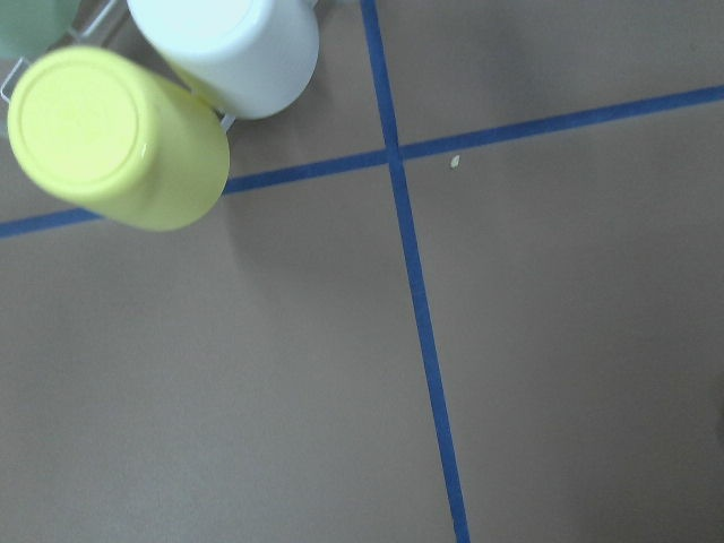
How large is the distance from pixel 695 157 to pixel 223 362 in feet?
1.139

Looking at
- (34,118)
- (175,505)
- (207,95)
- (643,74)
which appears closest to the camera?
(34,118)

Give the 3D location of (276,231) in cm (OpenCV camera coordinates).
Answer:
(-5.8, -2.9, 35.8)

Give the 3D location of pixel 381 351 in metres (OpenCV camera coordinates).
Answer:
(0.013, 0.053, 0.361)

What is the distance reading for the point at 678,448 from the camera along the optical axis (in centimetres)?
36.1

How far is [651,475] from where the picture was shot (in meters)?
0.362

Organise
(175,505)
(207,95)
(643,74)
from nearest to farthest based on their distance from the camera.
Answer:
(207,95), (643,74), (175,505)

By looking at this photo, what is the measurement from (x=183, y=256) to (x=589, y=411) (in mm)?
298

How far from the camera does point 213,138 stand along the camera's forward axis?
0.256 meters

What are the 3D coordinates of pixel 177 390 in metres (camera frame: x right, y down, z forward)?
(-0.129, 0.081, 0.365)

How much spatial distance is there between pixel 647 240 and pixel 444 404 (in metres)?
0.176

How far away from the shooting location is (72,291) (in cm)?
36.3

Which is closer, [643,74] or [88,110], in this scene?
[88,110]

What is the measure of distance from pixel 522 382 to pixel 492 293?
2.55 inches

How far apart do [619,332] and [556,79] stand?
17.5 cm

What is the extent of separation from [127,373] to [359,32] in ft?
0.922

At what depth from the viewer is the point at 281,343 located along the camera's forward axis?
36.2 centimetres

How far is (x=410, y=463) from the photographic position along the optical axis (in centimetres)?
36.5

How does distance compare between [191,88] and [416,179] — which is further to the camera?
[416,179]

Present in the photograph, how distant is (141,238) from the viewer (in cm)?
36.0

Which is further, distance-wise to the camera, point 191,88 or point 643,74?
point 643,74

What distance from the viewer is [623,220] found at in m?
0.353

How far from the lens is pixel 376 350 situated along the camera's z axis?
361 mm
